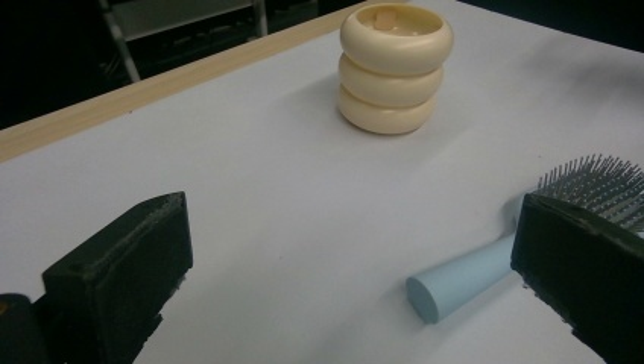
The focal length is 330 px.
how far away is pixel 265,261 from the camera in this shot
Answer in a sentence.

The z-distance from the camera to pixel 265,261 is 23.8 cm.

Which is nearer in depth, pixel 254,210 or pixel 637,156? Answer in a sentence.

The nearer to the camera, of pixel 254,210 and pixel 637,156, is pixel 254,210.

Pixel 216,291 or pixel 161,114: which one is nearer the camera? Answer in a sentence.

Measured from the camera, the closer of pixel 216,291 and pixel 161,114 is pixel 216,291.

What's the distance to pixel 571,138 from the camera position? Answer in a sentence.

In camera coordinates, pixel 571,138 has a depth of 34.5 cm.

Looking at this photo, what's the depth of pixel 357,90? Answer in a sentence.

The distance between the lens and pixel 357,90 is 30.9 cm.

